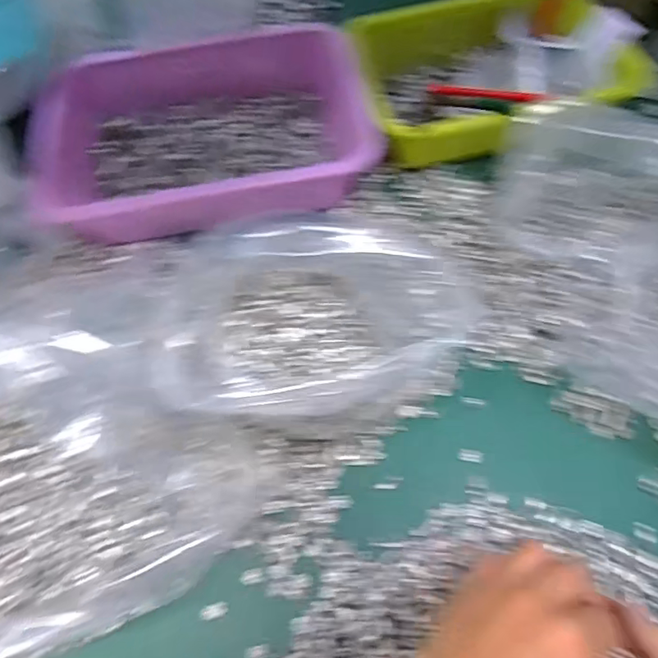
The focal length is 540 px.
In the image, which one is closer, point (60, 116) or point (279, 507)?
point (279, 507)

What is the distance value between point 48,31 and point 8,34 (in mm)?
45

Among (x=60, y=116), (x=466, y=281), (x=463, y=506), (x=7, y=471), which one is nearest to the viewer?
(x=7, y=471)

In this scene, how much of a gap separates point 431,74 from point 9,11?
43.5cm

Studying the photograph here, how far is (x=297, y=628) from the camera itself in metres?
0.347

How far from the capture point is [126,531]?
0.358m

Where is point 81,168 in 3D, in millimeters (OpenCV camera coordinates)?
(-232, -150, 507)

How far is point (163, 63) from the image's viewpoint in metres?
0.582

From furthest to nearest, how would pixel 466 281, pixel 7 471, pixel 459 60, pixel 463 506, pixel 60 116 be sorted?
pixel 459 60 > pixel 60 116 > pixel 466 281 > pixel 463 506 > pixel 7 471

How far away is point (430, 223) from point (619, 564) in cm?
31.3

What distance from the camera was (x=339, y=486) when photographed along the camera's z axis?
39.8 cm

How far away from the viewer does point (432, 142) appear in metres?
0.513

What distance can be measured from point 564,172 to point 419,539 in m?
0.321

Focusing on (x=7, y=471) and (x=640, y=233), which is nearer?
(x=7, y=471)

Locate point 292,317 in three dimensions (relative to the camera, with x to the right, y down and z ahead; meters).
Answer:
(-0.025, -0.008, 0.370)

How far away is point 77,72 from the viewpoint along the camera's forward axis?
0.562 metres

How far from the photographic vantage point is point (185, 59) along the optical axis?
58.0 cm

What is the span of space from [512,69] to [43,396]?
1.831ft

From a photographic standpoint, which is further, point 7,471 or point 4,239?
point 4,239

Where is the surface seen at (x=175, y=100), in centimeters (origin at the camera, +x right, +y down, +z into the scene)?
(-17.3, -25.8, 61.0)

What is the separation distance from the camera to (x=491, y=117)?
48.3cm

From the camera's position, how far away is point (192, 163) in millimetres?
537

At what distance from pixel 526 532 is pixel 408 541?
0.263 ft
